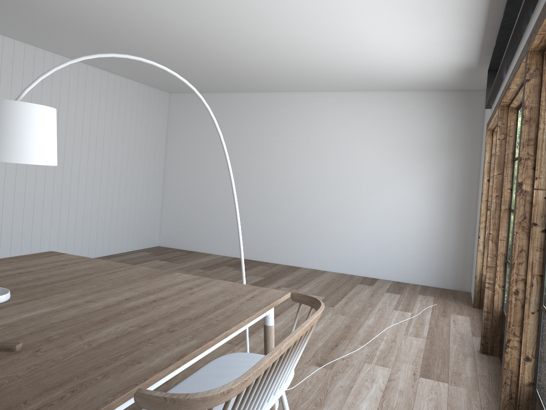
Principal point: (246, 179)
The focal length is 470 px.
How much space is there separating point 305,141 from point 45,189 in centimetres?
396

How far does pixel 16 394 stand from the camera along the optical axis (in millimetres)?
1311

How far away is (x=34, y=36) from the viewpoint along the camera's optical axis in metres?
5.44

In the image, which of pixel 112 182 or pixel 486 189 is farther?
pixel 112 182

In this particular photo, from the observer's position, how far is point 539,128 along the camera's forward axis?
8.08 feet

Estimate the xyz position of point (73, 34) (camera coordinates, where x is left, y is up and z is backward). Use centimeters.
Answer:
(192, 162, -526)

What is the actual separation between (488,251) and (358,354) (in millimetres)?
1460

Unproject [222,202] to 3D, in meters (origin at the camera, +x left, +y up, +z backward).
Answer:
(0.40, -0.39, -8.24)

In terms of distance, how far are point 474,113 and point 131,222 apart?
5.58m

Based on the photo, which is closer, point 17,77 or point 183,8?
point 183,8

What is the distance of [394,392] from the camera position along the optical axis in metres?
3.23

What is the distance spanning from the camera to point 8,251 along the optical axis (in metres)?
5.79

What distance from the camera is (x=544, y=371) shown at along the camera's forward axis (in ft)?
7.42

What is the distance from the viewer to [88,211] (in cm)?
700

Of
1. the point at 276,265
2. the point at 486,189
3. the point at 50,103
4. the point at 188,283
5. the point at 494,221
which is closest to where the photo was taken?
the point at 188,283

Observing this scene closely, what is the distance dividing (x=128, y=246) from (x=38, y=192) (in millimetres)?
2165

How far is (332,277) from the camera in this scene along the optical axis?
22.8 ft

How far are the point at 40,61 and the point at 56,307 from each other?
4764 millimetres

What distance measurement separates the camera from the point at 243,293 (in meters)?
2.62

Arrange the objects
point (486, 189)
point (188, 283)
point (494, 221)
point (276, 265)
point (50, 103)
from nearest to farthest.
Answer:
1. point (188, 283)
2. point (494, 221)
3. point (486, 189)
4. point (50, 103)
5. point (276, 265)

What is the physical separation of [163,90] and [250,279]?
12.9 ft

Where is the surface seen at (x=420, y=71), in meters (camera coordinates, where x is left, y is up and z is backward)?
(-2.16, 1.34, -5.81)

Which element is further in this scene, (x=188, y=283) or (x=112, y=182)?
(x=112, y=182)
